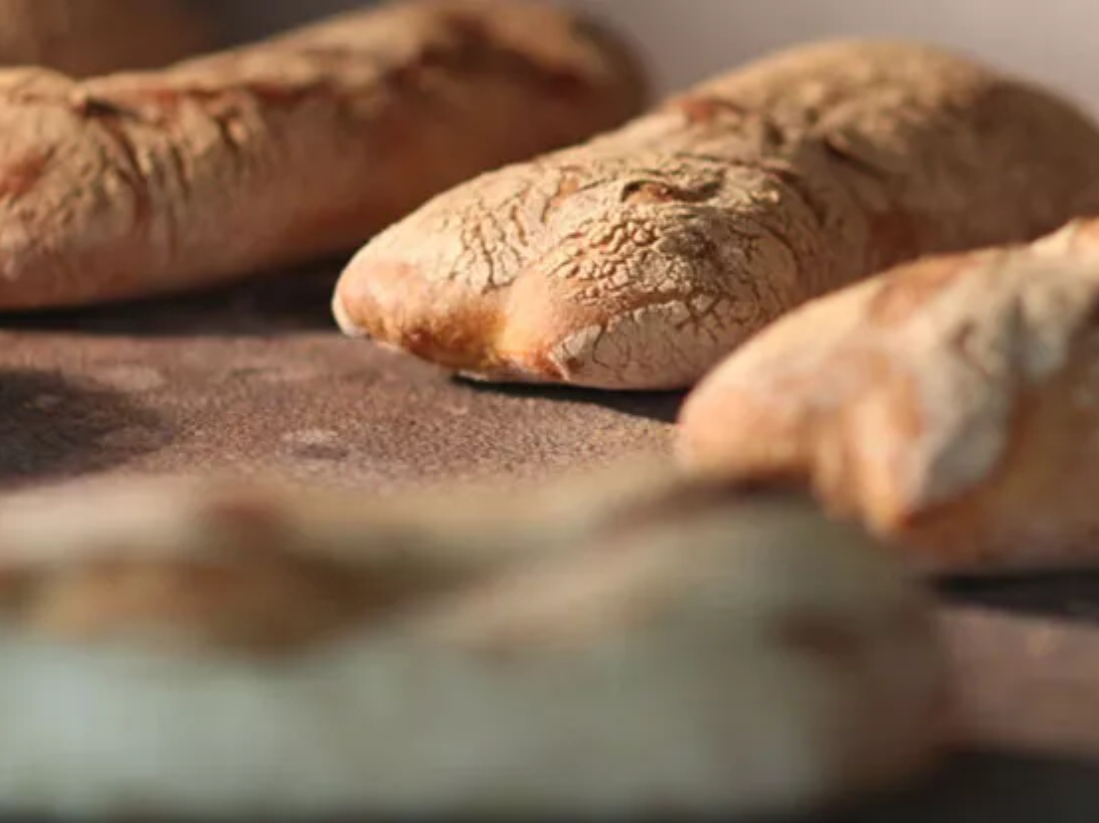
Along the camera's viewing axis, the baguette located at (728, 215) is 830 millimeters out.
